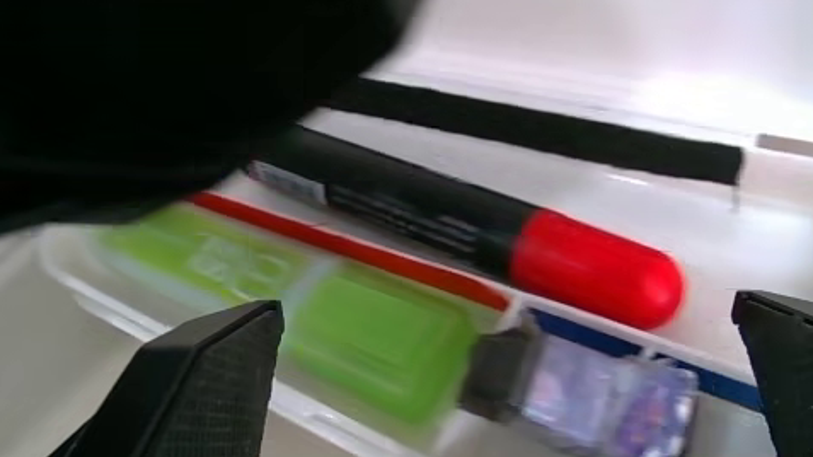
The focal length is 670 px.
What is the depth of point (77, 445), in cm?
6.2
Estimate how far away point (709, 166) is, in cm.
14.8
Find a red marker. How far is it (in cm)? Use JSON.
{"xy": [537, 249], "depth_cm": 14.3}
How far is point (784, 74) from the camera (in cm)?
13.3
